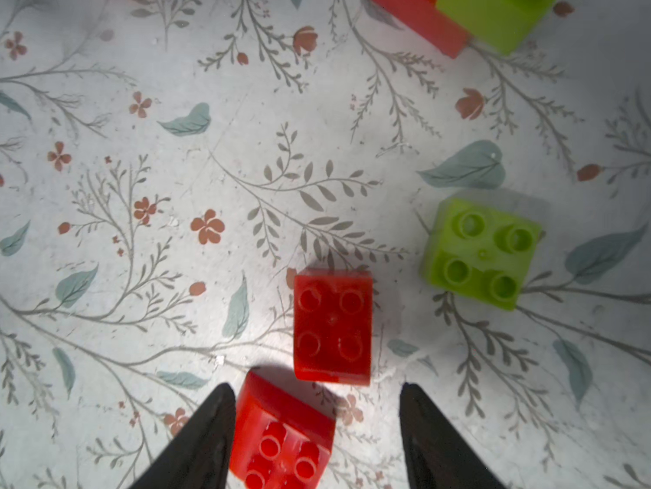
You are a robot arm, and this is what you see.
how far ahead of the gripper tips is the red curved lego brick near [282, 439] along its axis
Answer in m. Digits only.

0.010

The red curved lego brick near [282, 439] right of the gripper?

No

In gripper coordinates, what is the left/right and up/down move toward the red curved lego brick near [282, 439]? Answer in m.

left 0.017 / down 0.036

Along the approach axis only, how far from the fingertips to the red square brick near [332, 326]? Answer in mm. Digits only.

26

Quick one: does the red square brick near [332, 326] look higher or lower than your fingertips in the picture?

Higher

